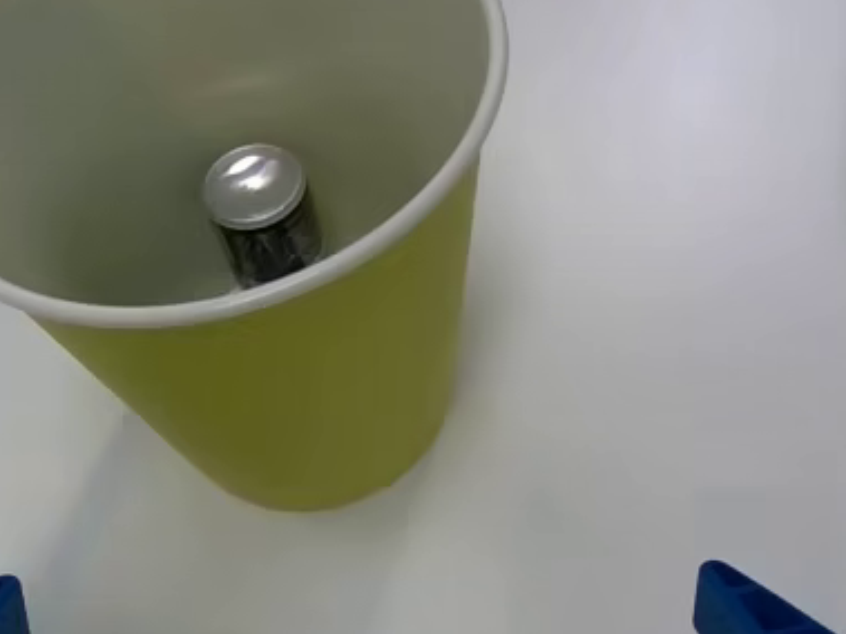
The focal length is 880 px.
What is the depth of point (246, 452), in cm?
35.5
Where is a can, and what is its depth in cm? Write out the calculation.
Location: (266, 217)
Endpoints: (217, 229), (308, 192)
Span in pixels = √((308 − 217)² + (229 − 192)²) = 98 px
True span ≈ 4.7 cm
Distance = focal length × true span ÷ span in pixels = 880 × 4.7 ÷ 98 = 42.2 cm
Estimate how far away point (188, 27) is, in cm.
38.9
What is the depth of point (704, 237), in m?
0.500
